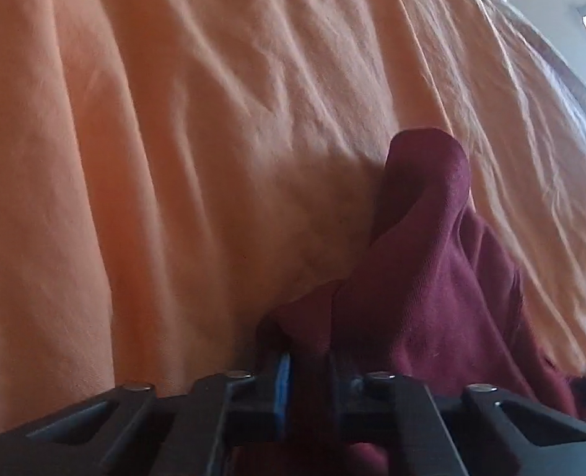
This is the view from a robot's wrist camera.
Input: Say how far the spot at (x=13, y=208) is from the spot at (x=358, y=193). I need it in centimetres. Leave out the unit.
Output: 16.0
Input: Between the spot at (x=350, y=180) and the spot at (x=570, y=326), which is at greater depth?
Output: spot at (x=570, y=326)
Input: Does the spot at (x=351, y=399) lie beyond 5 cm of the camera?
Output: yes
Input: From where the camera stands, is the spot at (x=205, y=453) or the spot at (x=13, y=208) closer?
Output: spot at (x=205, y=453)
